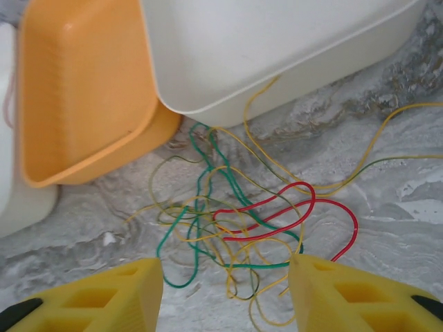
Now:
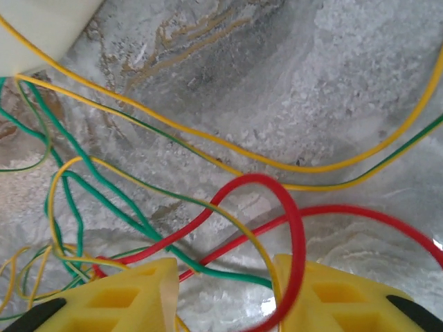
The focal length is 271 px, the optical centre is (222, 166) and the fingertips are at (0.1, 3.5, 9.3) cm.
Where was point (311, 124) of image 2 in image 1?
[321, 173]
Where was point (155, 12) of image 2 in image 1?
[276, 124]
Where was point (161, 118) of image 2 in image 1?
[268, 156]
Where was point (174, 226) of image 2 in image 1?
[255, 202]
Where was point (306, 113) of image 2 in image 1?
[320, 169]
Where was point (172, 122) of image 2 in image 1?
[272, 159]
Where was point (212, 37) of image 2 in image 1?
[294, 137]
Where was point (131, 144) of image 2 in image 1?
[246, 165]
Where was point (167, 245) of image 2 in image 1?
[250, 209]
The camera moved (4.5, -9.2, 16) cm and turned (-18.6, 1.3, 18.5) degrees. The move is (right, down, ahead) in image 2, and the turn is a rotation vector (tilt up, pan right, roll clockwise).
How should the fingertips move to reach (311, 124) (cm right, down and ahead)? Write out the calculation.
In image 1: (321, 173)
Lens distortion: small
Corrected for the turn = (321, 173) rotated by (18.6, -1.3, -18.5) degrees = (303, 51)
Shift in y = 51 - 124 = -73 px
Pixels from centre = 51 - 166 = -115 px
Depth = (focal length × move down - pixels from centre × move ahead) / shift = (271 × (-9.2) - (-115) × 16) / (-73) = (-2493.2 - (-1840)) / (-73) = -653.2 / (-73) = 8.9 cm
Right of the camera = (x - centre x) × depth / focal length = (311 - 222) × 8.9 / 271 = 2.9 cm
Down from the camera = (y - centre y) × depth / focal length = (124 - 166) × 8.9 / 271 = -1.4 cm
From the fingertips = (right, down, depth) - fingertips = (2.9, -1.4, 8.9) - (0.1, 3.5, 9.3) = (2.8, -4.9, -0.4) cm
Between the fingers? no
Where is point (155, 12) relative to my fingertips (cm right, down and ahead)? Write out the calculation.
In image 1: (276, 124)
Lens distortion: small
Corrected for the turn = (276, 124) rotated by (18.6, -1.3, -18.5) degrees = (243, 11)
Shift in x = 243 - 155 = 88 px
Pixels from centre = 243 - 222 = 21 px
Depth = (focal length × move right - pixels from centre × move ahead) / shift = (271 × 4.5 - 21 × 16) / 88 = (1219.5 - 336) / 88 = 883.5 / 88 = 10.0 cm
Right of the camera = (x - centre x) × depth / focal length = (155 - 222) × 10.0 / 271 = -2.5 cm
Down from the camera = (y - centre y) × depth / focal length = (12 - 166) × 10.0 / 271 = -5.7 cm
From the fingertips = (right, down, depth) - fingertips = (-2.5, -5.7, 10.0) - (0.1, 3.5, 9.3) = (-2.6, -9.2, 0.7) cm
Between the fingers? no
